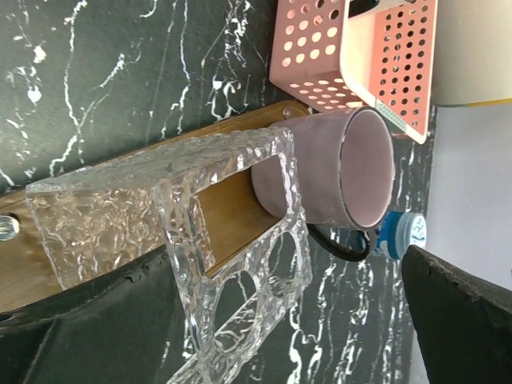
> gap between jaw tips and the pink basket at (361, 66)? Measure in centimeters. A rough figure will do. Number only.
39
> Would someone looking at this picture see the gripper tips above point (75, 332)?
yes
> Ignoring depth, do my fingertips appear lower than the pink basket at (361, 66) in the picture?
yes
